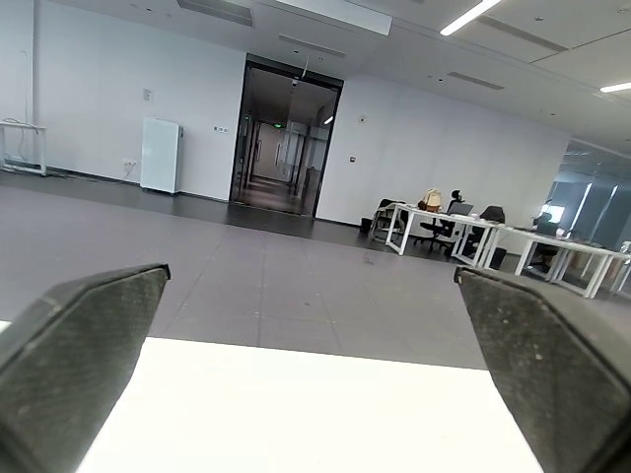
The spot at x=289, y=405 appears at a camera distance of 32 centimetres.
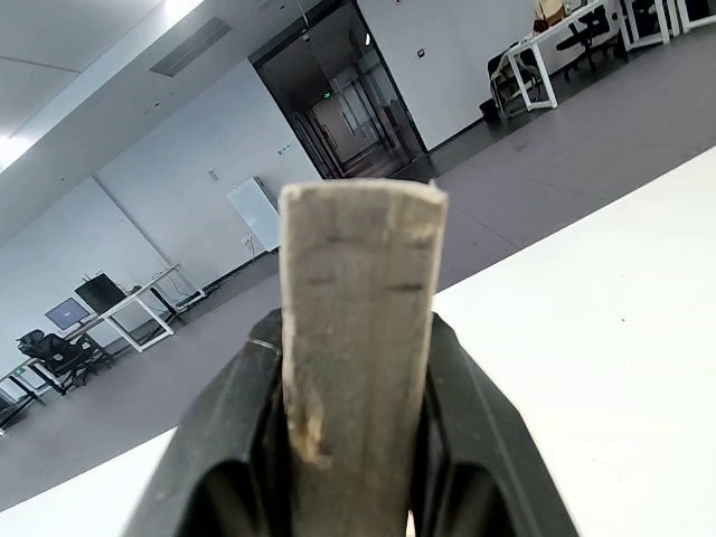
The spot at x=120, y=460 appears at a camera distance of 52 centimetres.
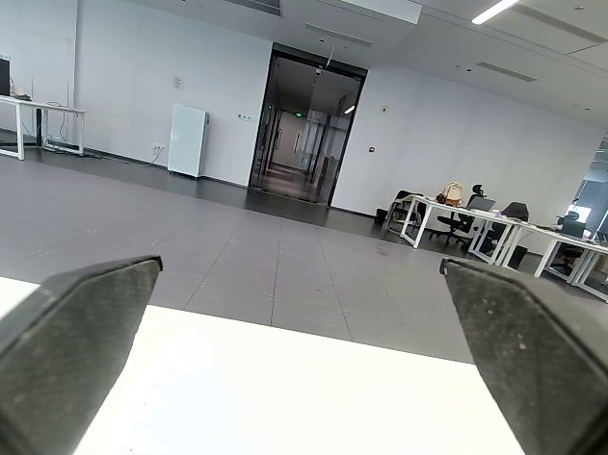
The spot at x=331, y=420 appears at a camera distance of 27 centimetres.
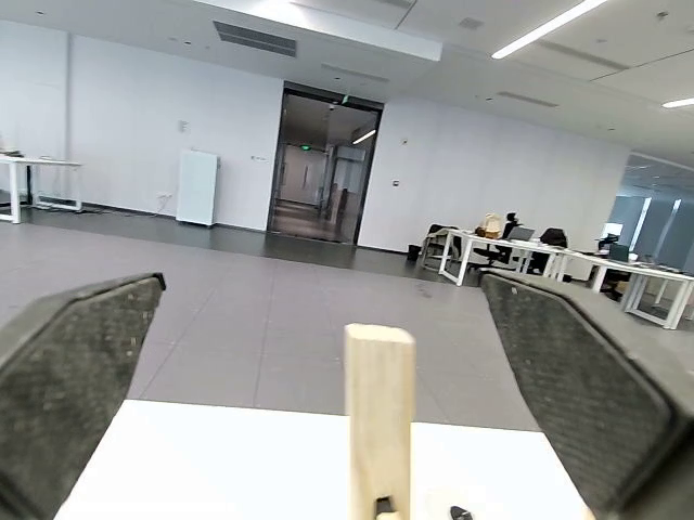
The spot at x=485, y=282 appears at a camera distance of 9 centimetres.
